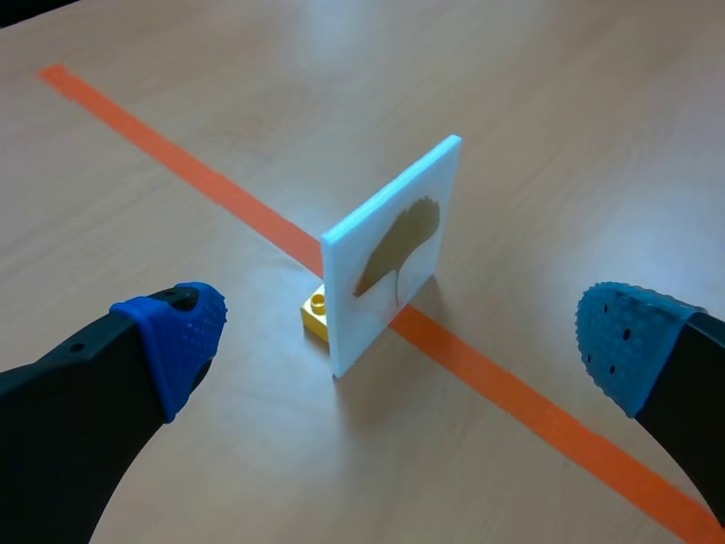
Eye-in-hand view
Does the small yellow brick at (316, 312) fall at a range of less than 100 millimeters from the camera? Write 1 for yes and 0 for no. 0
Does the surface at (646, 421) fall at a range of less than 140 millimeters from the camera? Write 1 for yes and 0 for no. 1
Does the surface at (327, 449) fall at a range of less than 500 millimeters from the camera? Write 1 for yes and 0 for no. 1
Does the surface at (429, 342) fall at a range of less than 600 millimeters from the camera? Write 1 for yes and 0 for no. 1
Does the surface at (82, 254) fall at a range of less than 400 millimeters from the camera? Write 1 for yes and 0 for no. 1
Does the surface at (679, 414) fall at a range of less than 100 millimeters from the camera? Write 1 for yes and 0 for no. 1
